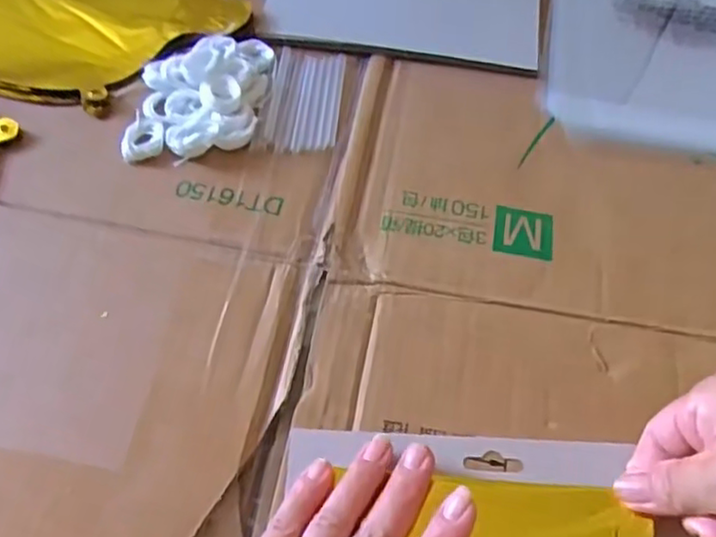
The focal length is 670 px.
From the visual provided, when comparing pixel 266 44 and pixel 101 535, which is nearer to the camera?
pixel 101 535

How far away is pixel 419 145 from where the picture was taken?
425 millimetres

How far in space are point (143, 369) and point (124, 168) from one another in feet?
0.456

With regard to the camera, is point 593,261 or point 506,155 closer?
point 593,261

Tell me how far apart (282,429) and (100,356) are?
0.323ft

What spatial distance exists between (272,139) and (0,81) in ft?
0.616

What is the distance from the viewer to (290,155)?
0.420 meters

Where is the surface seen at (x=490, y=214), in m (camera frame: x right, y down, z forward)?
(0.078, -0.032, 0.396)

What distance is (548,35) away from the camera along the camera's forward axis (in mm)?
483

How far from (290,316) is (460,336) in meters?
0.090

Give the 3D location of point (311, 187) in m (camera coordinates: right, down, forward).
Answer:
(-0.028, -0.049, 0.406)

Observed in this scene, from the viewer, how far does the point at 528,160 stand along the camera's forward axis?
419 millimetres

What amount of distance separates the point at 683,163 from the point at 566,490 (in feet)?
0.751

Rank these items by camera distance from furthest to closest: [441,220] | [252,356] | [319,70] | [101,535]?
[319,70] > [441,220] > [252,356] > [101,535]

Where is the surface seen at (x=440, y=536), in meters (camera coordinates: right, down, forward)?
(0.032, 0.104, 0.262)

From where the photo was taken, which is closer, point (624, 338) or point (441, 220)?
point (624, 338)

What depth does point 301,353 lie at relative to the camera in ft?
1.144

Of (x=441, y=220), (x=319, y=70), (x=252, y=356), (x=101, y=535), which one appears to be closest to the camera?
(x=101, y=535)

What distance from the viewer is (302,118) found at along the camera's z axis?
434mm

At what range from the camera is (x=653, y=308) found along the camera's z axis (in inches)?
14.24

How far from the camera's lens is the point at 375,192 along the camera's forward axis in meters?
0.404

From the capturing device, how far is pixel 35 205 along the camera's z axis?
39.7 centimetres

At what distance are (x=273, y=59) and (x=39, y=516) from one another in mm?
311
